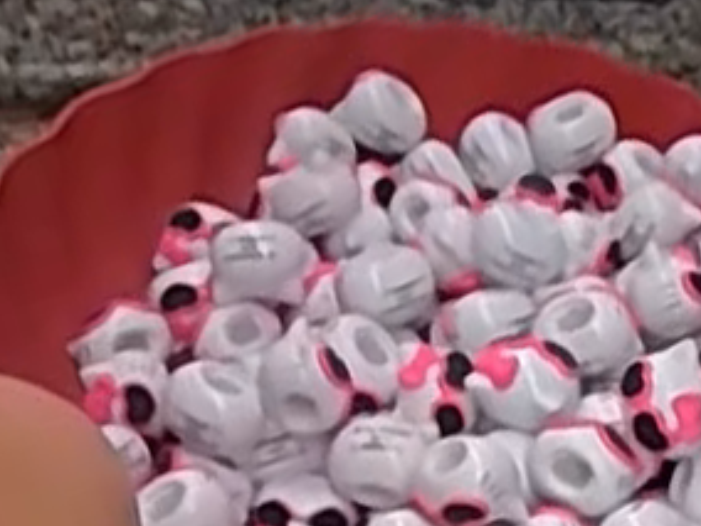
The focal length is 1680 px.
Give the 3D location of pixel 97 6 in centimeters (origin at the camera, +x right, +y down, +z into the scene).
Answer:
(-8.7, -8.8, 59.0)

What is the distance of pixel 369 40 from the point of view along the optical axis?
51.1 cm

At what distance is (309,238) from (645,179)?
0.099 meters

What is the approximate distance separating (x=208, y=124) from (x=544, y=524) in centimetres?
18.0

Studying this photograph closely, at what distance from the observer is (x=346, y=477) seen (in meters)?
0.408

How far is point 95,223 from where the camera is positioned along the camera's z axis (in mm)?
488

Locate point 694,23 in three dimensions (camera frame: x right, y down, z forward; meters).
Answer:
(0.125, -0.087, 0.603)

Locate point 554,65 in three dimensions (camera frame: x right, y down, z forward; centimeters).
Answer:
(6.2, -6.0, 51.0)

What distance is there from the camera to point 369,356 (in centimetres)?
43.4

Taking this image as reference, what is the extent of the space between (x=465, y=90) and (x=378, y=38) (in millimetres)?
31

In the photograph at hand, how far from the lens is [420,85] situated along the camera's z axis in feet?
1.707

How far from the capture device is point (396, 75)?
51.7cm

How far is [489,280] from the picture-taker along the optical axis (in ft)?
1.473

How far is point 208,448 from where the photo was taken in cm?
41.8

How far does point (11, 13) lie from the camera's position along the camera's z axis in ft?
1.919
